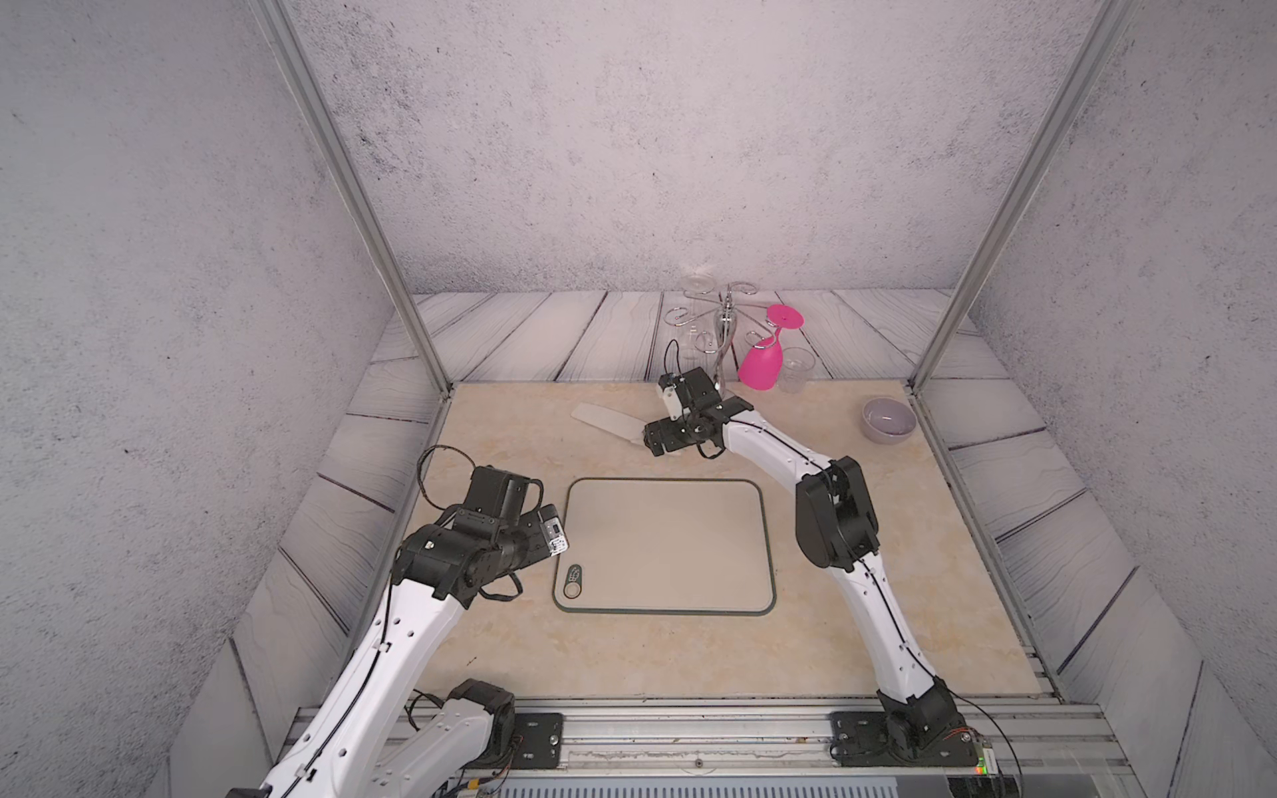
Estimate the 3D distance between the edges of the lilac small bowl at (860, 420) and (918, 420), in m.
0.133
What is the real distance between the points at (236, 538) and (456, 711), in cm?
36.5
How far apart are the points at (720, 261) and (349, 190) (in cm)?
69.2
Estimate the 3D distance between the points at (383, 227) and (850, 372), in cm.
108.7
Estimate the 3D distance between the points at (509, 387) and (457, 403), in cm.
12.9
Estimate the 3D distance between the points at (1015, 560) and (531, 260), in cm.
110.9
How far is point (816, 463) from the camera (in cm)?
66.5
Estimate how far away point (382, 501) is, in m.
1.006
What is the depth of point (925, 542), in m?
0.963
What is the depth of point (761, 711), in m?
0.777
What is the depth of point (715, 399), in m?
0.865
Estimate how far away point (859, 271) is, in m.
1.048
